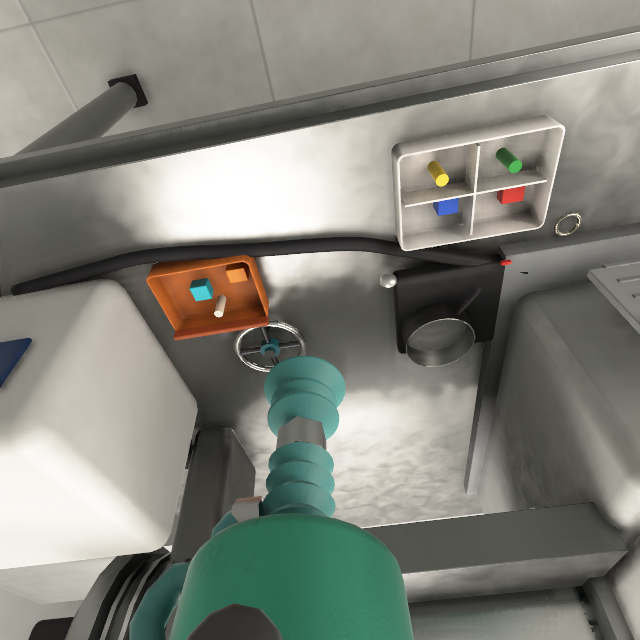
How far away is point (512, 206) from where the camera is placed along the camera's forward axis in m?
0.584

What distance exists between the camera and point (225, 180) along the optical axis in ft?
1.780

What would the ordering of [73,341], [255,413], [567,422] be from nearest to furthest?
1. [73,341]
2. [567,422]
3. [255,413]

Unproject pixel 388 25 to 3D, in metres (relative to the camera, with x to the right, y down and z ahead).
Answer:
(0.193, -0.830, 1.129)

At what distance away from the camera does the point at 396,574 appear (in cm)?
6.7

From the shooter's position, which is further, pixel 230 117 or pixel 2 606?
pixel 2 606

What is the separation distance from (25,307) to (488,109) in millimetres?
695

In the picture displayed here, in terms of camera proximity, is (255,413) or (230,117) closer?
(230,117)

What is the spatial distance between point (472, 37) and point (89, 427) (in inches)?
53.76

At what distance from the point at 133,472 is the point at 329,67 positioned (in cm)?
118.6

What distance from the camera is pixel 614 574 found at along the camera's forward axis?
1.742 feet

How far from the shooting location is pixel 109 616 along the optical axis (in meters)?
0.626

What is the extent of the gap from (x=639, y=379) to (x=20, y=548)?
0.900m

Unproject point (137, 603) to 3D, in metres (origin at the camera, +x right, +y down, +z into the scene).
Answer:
(-0.293, 0.455, 0.642)

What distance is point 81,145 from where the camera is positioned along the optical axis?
548 mm

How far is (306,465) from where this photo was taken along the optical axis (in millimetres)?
89

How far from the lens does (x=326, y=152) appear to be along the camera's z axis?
524 mm

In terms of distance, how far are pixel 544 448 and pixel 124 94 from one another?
131.2cm

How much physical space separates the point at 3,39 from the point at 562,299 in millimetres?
1543

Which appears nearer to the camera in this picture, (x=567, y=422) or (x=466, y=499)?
(x=567, y=422)

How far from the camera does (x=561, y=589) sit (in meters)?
0.578

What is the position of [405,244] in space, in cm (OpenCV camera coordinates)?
(12.5, -11.1, 58.7)

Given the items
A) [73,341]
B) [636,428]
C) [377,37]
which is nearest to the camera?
[636,428]
